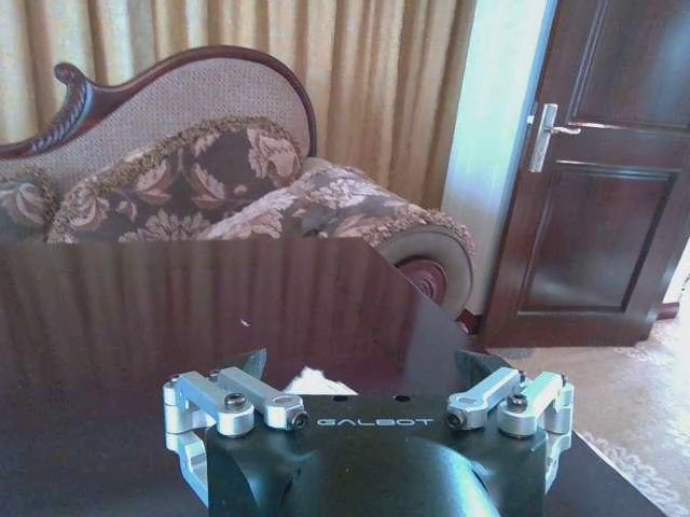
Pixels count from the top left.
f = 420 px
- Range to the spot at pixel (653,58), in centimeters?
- It's roughly 146.2 cm from the lens.
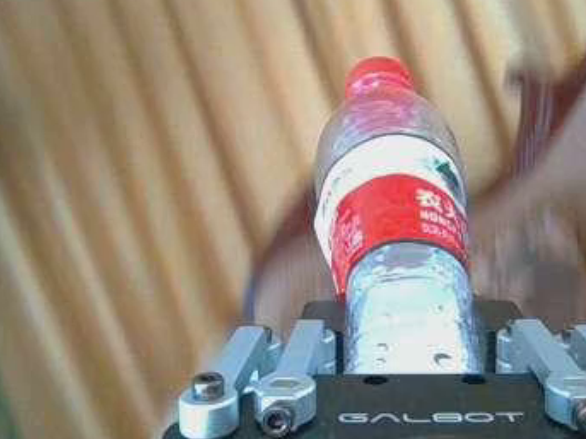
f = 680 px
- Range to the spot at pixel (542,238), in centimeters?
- It's roughly 143.1 cm from the lens.
